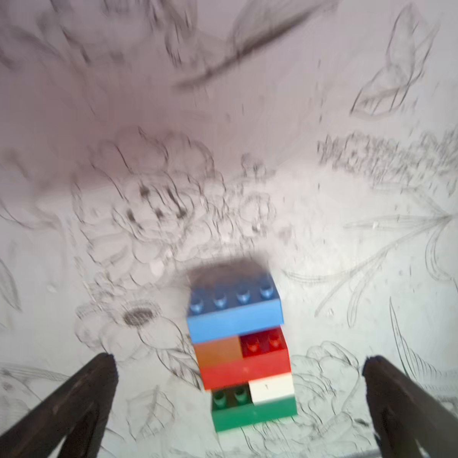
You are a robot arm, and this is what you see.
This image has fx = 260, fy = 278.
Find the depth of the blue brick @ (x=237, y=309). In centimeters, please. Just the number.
16.9
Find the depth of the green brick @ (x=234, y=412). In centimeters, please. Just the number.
19.0
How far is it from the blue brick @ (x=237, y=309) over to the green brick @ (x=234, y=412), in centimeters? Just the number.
8.1
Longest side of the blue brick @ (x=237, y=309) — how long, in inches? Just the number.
2.4
